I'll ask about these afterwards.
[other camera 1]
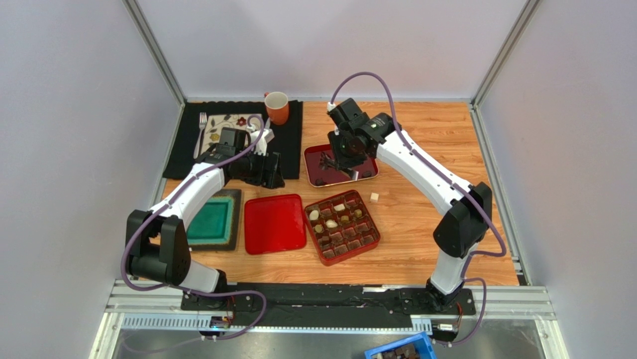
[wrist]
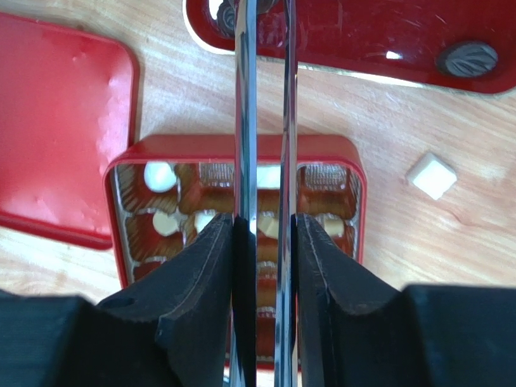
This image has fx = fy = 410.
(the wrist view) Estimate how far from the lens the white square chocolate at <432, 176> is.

30.4 cm.

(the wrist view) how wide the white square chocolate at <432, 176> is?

3.0 cm.

